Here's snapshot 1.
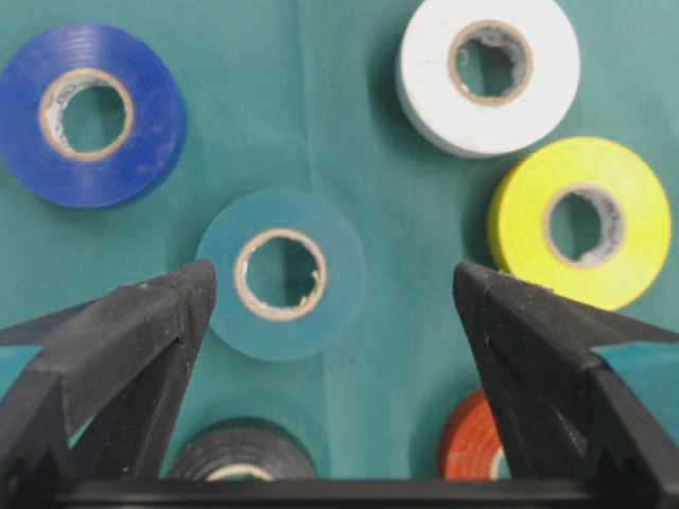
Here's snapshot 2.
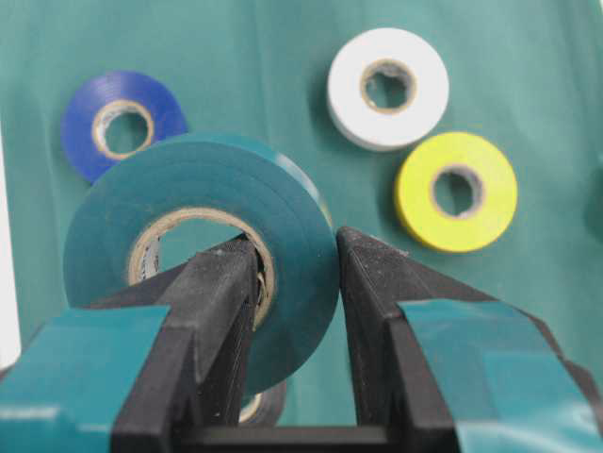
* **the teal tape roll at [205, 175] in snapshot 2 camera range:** 143mm.
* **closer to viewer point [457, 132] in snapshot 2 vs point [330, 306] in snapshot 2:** Point [330, 306] in snapshot 2.
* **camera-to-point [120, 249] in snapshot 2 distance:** 147mm.
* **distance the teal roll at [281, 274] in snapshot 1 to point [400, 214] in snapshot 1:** 60mm.
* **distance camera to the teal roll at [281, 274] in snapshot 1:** 302mm.
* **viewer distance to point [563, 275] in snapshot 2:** 399mm.
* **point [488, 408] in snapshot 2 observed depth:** 67mm.
